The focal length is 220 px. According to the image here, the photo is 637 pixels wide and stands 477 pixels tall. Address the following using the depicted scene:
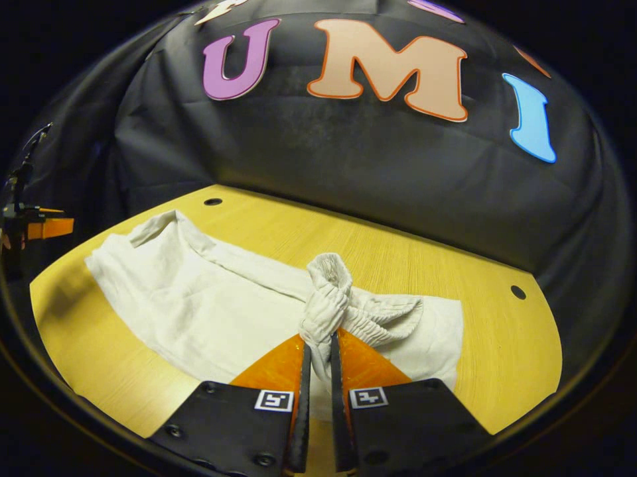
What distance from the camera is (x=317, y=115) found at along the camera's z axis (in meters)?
0.40

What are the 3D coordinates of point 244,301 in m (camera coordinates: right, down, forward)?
(-0.098, 0.095, 0.260)

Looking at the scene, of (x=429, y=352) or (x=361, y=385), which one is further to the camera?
(x=429, y=352)

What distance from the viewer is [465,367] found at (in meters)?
0.18

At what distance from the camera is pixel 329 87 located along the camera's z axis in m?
0.35

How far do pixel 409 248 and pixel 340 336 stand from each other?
0.38m

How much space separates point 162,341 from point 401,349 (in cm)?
27.2

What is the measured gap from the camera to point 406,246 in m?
0.46

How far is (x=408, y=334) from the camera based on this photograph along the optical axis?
196 mm

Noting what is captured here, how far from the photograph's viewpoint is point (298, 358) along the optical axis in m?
0.10

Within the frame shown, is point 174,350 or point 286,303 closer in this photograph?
point 174,350

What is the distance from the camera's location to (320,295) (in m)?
0.15

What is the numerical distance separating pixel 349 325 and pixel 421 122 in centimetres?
43.3

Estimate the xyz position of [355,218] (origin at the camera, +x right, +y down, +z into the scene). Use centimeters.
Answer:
(10.0, -6.2, 56.1)

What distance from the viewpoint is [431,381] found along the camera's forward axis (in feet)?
0.20

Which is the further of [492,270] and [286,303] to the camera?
[492,270]

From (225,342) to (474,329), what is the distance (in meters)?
0.36

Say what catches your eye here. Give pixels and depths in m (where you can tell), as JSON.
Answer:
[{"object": "trousers", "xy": [190, 298], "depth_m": 0.241}, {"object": "bunched elastic waist", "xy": [326, 291], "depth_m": 0.156}, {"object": "table", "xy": [509, 358]}]
